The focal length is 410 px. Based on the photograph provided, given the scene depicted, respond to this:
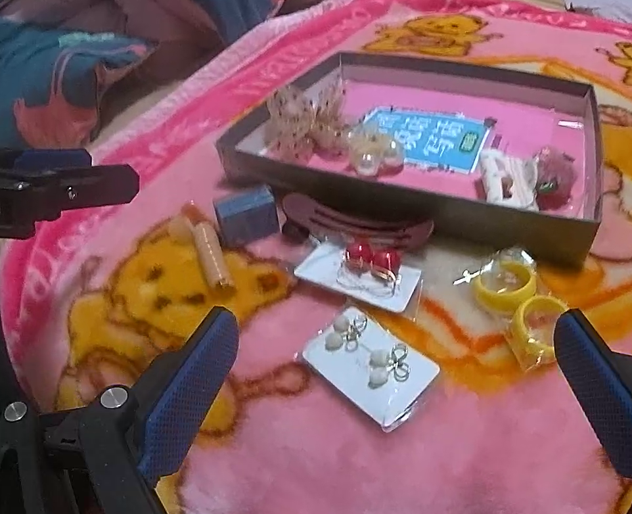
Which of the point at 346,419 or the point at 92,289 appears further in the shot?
the point at 92,289

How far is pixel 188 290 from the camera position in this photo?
0.882ft

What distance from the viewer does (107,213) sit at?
35.9cm

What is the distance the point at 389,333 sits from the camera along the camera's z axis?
0.20 m

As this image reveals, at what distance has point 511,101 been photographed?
0.37 metres

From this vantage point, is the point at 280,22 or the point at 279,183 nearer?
the point at 279,183

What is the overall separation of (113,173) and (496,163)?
0.814 ft

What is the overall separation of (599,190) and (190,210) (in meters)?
0.29

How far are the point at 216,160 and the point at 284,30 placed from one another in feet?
1.19

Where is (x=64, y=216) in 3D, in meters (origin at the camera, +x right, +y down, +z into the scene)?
(-0.274, -0.032, 0.372)

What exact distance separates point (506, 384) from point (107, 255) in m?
0.31

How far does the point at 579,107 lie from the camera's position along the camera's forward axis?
1.081ft

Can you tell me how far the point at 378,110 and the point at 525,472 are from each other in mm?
358

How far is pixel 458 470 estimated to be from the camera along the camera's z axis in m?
0.16

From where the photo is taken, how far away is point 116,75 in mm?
519

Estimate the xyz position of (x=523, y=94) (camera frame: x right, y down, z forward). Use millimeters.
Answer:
(217, -170, 359)

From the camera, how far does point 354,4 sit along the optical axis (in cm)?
64.9

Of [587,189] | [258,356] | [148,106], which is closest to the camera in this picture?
[258,356]

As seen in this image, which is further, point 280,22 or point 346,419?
point 280,22

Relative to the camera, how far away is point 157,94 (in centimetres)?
59.8

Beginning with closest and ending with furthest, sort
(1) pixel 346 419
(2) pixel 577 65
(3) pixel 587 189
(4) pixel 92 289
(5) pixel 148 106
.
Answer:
(1) pixel 346 419
(3) pixel 587 189
(4) pixel 92 289
(2) pixel 577 65
(5) pixel 148 106

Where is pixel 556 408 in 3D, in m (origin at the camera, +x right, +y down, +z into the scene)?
(0.114, 0.081, 0.165)

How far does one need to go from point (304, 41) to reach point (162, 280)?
19.80 inches
